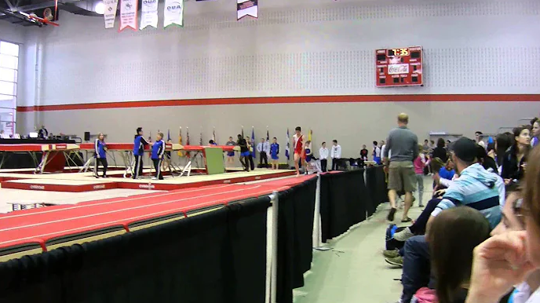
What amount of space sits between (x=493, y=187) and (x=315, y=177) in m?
2.25

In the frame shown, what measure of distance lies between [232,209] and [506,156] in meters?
5.13

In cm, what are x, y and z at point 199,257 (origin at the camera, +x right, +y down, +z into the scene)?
(-32, 48, 176)

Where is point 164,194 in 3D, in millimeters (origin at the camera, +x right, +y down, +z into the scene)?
(-1304, 529, 4845)

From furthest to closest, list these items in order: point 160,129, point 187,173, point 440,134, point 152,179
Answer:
point 160,129, point 440,134, point 187,173, point 152,179

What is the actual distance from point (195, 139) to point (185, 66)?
3977 millimetres

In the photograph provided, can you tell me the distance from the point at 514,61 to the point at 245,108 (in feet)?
41.6

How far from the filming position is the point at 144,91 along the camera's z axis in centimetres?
2183

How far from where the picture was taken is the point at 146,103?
856 inches

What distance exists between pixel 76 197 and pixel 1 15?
20998mm

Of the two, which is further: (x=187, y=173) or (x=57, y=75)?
(x=57, y=75)

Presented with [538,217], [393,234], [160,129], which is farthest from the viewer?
[160,129]

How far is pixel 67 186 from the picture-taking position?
8678mm

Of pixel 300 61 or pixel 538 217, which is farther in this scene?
pixel 300 61

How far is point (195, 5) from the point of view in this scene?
69.3 ft

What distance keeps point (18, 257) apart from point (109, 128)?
22720mm

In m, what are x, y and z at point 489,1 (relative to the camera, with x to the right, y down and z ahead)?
(10.06, -6.89, 17.88)

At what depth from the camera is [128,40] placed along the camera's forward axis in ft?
72.6

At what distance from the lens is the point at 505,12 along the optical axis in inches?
698

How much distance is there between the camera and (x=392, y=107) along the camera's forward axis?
60.1 feet

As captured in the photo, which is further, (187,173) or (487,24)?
(487,24)

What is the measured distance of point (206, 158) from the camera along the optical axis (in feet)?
42.8

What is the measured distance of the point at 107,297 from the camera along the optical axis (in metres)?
1.23
